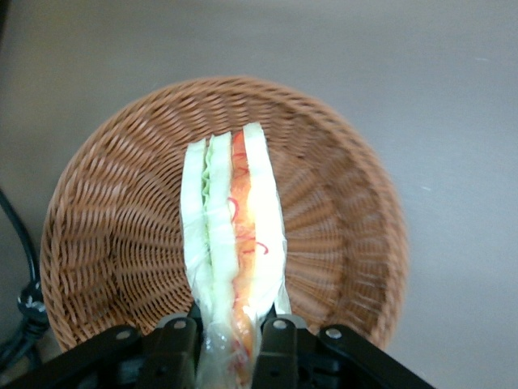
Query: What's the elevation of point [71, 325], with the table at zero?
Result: 50 mm
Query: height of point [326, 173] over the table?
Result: 25 mm
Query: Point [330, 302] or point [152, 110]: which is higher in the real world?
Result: Point [152, 110]
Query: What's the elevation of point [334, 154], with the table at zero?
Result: 44 mm
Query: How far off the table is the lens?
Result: 308 mm
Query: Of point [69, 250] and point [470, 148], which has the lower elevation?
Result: Point [470, 148]
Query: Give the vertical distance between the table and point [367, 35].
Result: 0 mm
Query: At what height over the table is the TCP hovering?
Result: 142 mm
